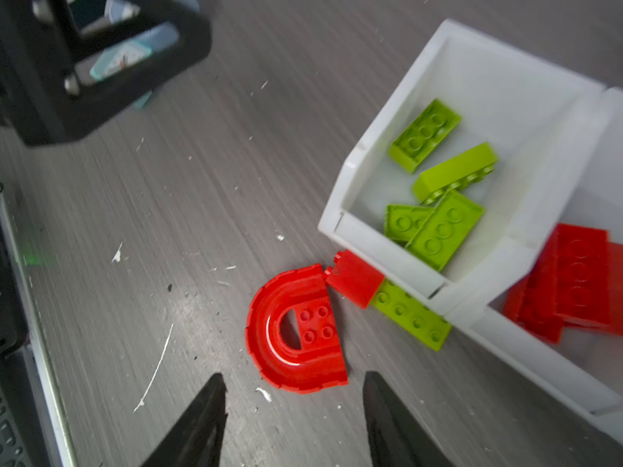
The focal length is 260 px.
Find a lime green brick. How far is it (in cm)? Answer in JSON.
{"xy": [436, 122], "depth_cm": 25.2}
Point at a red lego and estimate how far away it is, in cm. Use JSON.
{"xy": [353, 278], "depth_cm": 21.7}
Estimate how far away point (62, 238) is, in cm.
29.7
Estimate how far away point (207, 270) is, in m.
0.27
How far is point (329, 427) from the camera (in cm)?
22.2
